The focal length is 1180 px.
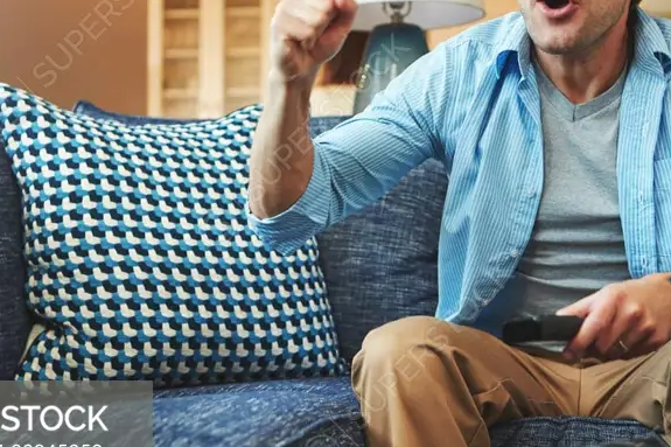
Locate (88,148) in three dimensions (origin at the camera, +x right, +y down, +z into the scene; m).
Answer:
(-0.35, -0.11, 1.67)

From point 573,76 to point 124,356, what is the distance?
0.76 m

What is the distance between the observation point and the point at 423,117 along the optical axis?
170cm

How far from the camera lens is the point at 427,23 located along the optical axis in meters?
2.93

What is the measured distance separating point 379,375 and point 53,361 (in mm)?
494

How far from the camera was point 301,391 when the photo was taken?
1.46m

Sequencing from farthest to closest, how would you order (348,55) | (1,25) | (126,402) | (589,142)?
(348,55), (1,25), (589,142), (126,402)

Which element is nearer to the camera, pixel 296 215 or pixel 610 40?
pixel 296 215

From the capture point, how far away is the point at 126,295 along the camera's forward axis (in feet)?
5.24

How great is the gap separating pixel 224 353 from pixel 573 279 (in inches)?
19.6

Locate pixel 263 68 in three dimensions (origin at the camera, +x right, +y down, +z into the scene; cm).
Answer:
(-43, -92, 695)

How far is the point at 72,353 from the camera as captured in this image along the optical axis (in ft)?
5.17

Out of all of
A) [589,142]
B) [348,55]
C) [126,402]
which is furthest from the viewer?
[348,55]

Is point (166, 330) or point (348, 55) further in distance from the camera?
point (348, 55)

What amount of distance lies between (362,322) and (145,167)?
0.46m

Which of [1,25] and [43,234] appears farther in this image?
[1,25]

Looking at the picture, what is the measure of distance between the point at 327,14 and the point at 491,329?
0.61m

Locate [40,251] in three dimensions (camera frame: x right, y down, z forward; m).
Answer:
(-0.40, 0.04, 1.61)

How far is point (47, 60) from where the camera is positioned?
3153 mm

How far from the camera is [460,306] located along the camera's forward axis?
5.38ft

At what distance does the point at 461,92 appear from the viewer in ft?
5.63

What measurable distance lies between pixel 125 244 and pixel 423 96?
1.54 ft

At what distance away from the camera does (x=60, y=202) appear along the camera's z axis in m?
1.62
